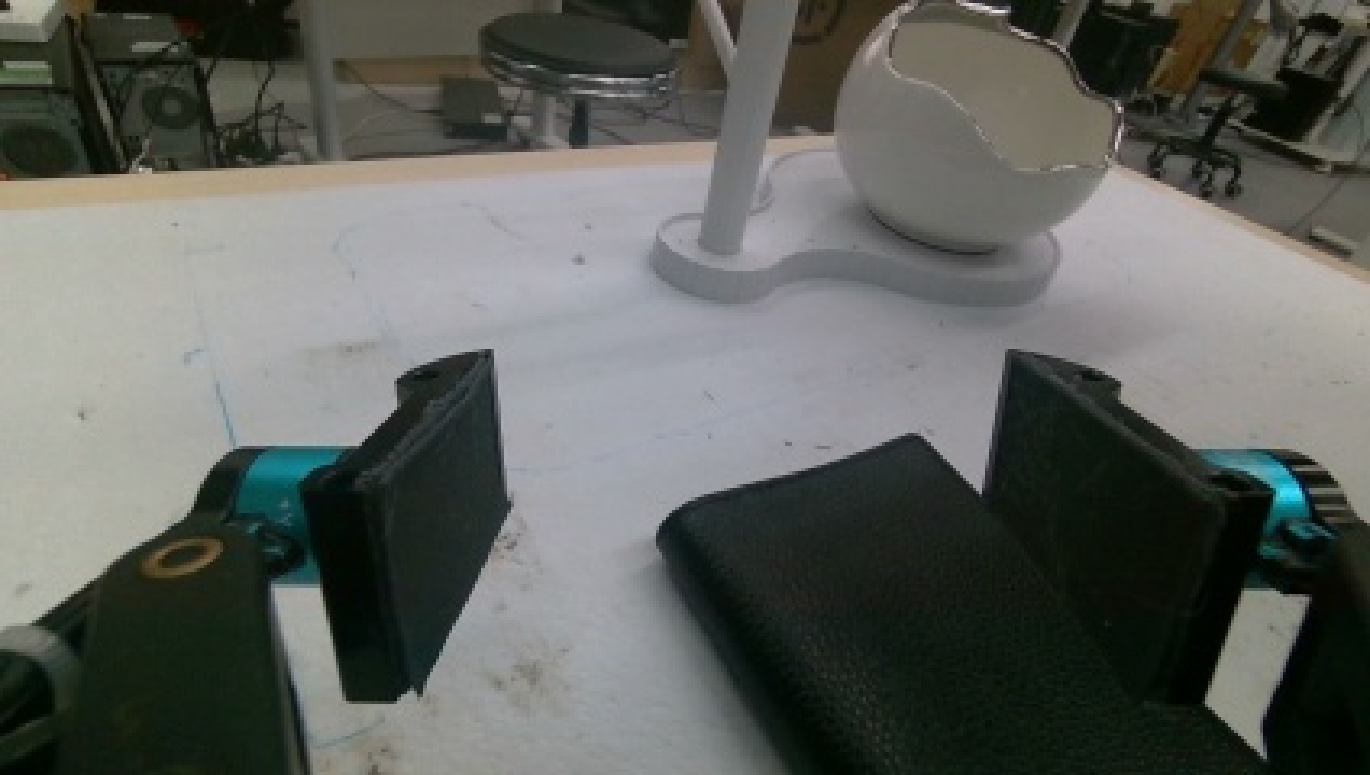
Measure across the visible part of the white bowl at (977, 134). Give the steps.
Actual span ≈ 12.4 cm
Edge pixels: (857, 59), (1078, 206)
Apparent span = √((1078 - 857)² + (206 - 59)²) = 265 px
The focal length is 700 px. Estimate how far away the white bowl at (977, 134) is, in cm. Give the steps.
Depth = focal length × actual span / apparent span = 700 × 12.4 / 265 = 32.8 cm
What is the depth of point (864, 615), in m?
0.166
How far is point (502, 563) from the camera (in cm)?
18.4
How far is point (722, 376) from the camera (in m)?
0.265
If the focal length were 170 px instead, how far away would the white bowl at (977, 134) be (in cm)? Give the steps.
Depth = focal length × actual span / apparent span = 170 × 12.4 / 265 = 8.0 cm
